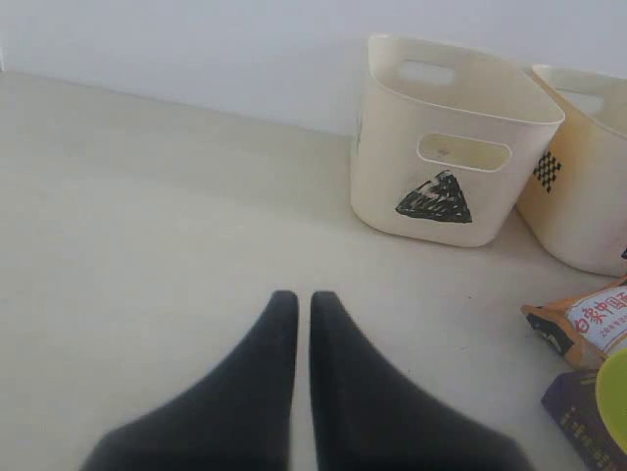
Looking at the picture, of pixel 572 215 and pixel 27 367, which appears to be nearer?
pixel 27 367

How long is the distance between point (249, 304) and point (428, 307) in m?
0.15

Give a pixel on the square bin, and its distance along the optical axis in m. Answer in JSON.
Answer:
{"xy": [577, 185], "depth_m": 0.472}

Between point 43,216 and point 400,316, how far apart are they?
0.32 m

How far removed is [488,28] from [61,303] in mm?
566

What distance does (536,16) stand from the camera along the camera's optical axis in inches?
23.73

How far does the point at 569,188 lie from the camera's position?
1.587 feet

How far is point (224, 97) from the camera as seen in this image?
0.69 metres

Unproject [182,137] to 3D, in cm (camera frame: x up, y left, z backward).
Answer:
(9.4, 16.0, -60.1)

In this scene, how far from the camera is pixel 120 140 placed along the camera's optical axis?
567 millimetres

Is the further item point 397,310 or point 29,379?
point 397,310

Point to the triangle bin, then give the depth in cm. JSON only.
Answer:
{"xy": [447, 147], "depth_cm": 46.3}

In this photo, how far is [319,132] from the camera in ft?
2.26

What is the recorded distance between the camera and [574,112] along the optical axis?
47.5cm

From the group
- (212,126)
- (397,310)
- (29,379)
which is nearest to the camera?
(29,379)

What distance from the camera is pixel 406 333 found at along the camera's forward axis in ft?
1.24

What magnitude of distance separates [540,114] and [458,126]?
13.2cm

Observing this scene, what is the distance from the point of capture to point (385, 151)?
437 mm

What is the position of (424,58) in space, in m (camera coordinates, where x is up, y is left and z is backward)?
(0.200, -0.146, -0.626)
